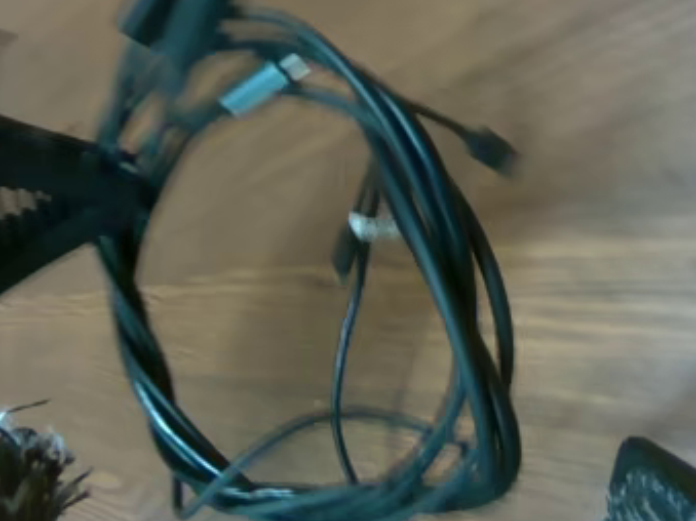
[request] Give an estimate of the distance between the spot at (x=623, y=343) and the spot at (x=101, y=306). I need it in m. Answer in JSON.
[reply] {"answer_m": 0.496}
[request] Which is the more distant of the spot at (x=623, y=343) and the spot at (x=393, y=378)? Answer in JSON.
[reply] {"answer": "spot at (x=393, y=378)"}
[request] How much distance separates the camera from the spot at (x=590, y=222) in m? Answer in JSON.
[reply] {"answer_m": 0.289}
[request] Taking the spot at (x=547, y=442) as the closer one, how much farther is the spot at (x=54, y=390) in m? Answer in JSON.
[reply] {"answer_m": 0.397}
